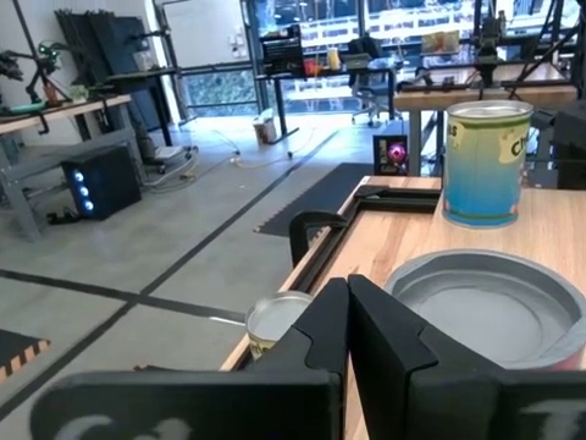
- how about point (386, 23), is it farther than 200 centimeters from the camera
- Yes
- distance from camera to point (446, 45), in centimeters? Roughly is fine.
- 222 centimeters or so.
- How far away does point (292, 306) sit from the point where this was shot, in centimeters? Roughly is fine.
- It's roughly 37 centimeters from the lens.
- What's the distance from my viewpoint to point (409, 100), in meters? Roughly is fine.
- Point (409, 100) sits about 1.88 meters away.
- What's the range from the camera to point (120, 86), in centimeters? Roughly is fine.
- Roughly 379 centimeters.
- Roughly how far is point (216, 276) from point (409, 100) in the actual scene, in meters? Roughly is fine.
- About 1.36 meters.
